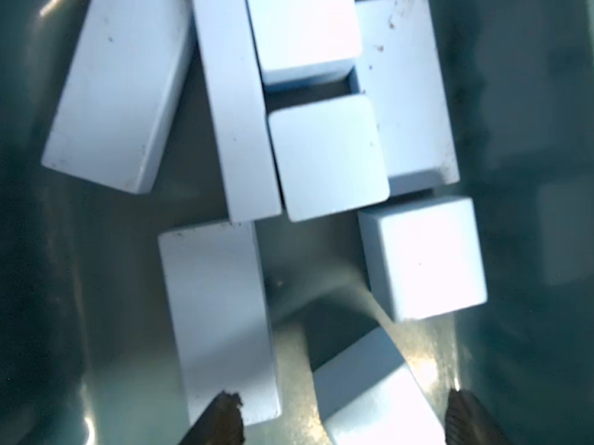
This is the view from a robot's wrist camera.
Please work out how wide the blue building block near [327, 159] is. (Unit: mm) around 30 mm
